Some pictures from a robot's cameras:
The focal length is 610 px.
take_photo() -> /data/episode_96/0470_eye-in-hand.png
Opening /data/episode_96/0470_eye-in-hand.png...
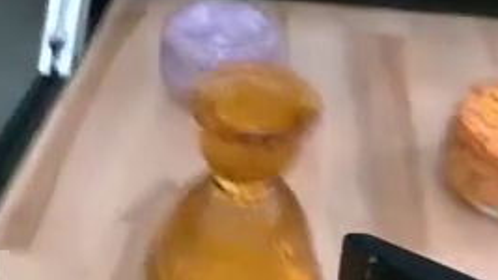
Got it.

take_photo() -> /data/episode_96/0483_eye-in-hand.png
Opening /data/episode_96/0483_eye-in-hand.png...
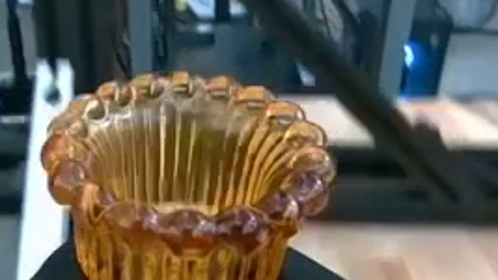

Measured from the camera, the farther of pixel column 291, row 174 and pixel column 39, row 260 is pixel column 39, row 260.
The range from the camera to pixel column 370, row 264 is 36.3 cm.
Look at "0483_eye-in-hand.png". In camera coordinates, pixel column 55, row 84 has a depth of 32.9 cm.
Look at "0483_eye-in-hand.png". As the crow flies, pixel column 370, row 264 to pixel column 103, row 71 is 18.8 cm.
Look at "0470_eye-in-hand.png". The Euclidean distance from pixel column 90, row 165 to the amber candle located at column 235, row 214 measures 10.6 cm.
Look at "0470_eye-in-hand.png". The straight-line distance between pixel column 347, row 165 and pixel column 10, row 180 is 16.2 cm.
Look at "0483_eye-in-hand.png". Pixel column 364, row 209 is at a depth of 39.4 cm.
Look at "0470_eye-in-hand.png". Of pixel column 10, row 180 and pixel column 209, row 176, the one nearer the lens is pixel column 209, row 176.
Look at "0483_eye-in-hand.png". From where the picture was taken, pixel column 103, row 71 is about 34.1 cm away.
